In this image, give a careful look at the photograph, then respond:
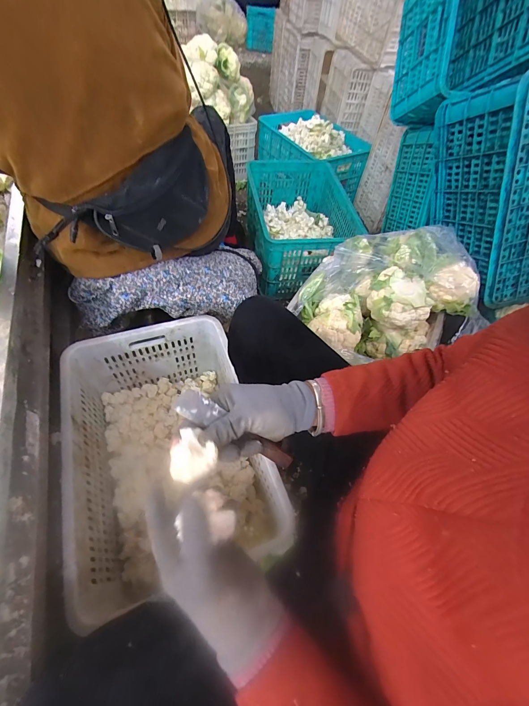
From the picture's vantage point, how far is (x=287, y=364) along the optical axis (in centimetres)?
55.1

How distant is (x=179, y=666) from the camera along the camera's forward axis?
303mm

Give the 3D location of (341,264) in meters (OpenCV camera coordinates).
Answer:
(0.206, -0.235, 0.817)

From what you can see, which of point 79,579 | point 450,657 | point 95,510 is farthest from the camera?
point 95,510

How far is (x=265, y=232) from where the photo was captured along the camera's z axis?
981 millimetres

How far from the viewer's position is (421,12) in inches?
28.68

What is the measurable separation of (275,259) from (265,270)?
0.076 m

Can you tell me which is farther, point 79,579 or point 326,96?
point 326,96

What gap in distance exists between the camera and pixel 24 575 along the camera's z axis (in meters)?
0.373

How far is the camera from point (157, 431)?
78.4 centimetres

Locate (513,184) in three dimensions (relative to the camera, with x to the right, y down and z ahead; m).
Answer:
(0.545, -0.368, 0.672)

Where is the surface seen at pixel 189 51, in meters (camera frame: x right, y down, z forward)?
(-0.343, -1.371, 1.397)

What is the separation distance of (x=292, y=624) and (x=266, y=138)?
189.8 cm

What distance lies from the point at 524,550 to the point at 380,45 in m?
1.973

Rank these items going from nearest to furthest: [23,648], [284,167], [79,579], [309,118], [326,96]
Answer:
[23,648] → [79,579] → [284,167] → [309,118] → [326,96]

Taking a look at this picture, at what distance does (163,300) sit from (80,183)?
0.797 feet

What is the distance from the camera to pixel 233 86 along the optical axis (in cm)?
150.7

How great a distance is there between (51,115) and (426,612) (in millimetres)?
689

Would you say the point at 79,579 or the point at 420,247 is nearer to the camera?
the point at 79,579

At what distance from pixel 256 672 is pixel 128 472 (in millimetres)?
571

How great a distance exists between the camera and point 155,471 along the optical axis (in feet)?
2.273

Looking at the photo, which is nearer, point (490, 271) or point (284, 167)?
point (490, 271)

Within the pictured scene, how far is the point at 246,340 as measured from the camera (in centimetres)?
53.8
